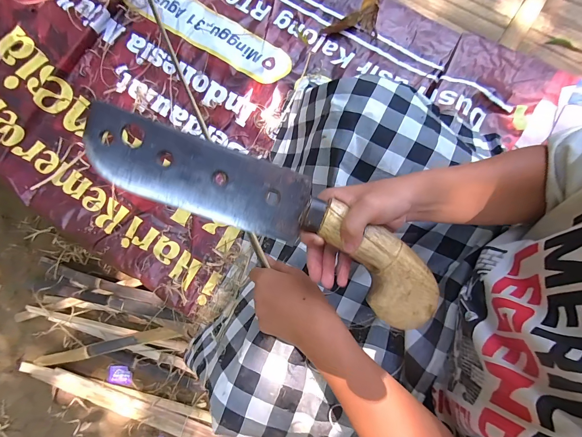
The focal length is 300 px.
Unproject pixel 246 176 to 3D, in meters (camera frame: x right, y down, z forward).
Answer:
(-0.042, -0.040, 0.283)

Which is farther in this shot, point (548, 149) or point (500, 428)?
point (548, 149)

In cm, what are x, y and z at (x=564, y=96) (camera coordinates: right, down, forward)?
(57.4, -25.7, 62.0)

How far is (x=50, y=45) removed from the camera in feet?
2.34

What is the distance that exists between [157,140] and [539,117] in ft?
2.42

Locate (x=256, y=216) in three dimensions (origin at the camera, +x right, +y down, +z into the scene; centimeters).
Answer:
(-3.4, -0.2, 28.8)

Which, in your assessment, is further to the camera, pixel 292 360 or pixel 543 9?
pixel 543 9

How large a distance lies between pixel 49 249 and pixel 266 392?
1113 millimetres

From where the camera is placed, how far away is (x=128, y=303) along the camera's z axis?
907 mm

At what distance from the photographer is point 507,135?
60.7 cm

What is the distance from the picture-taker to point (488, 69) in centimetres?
61.6

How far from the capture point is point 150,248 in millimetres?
650

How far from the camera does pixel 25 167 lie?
26.74 inches

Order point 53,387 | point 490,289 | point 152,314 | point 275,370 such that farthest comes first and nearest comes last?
point 53,387
point 152,314
point 275,370
point 490,289

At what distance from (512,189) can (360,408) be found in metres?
0.28

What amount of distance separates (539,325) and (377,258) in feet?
0.46

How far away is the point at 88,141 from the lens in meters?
0.27

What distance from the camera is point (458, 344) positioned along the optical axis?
1.087ft

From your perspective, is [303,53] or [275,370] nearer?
[275,370]

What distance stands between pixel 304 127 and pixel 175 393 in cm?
97.8

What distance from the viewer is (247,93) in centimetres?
67.4

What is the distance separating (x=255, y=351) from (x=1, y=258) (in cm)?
126.0

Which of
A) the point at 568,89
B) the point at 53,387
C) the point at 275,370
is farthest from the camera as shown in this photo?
the point at 53,387
